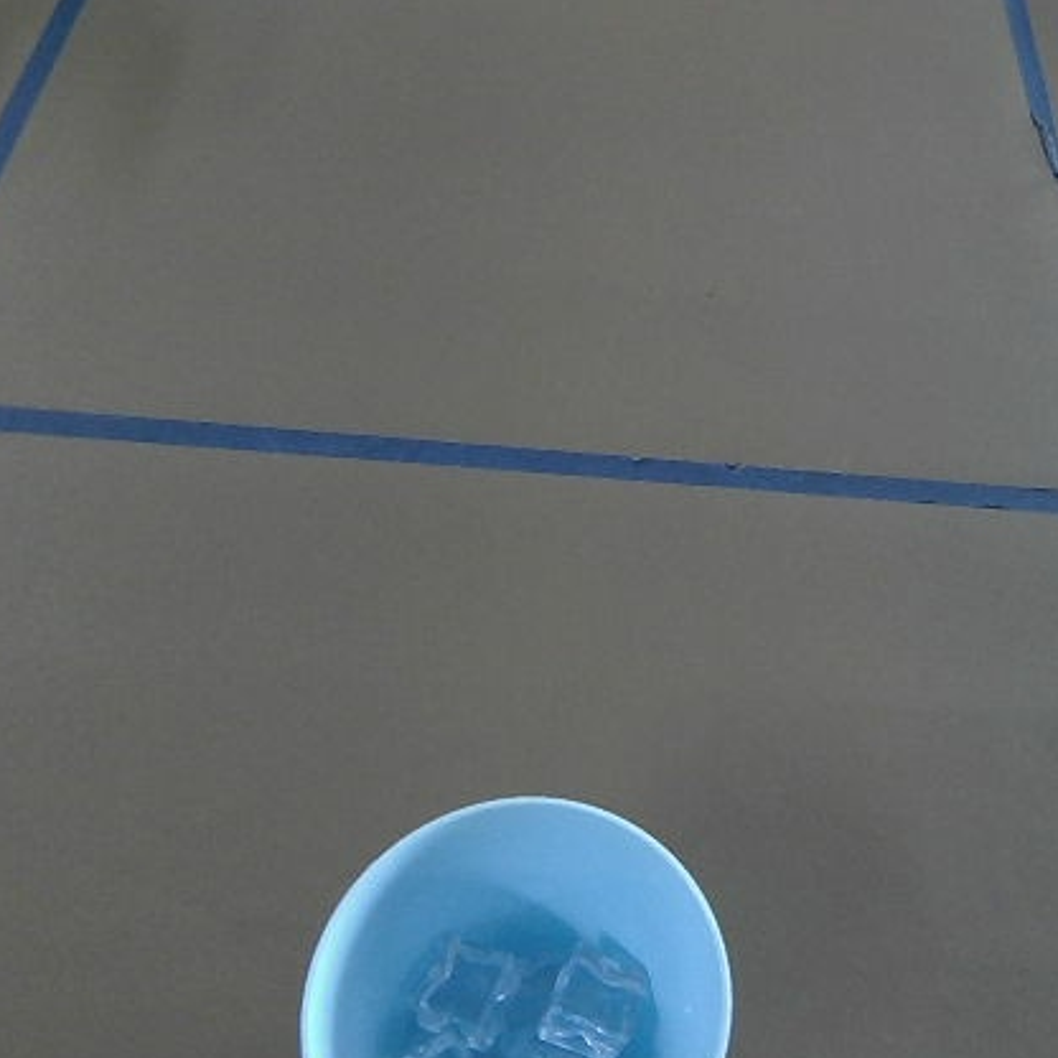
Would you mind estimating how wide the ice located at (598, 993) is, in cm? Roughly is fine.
roughly 2 cm
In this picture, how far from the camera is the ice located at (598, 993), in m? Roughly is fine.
roughly 0.27 m
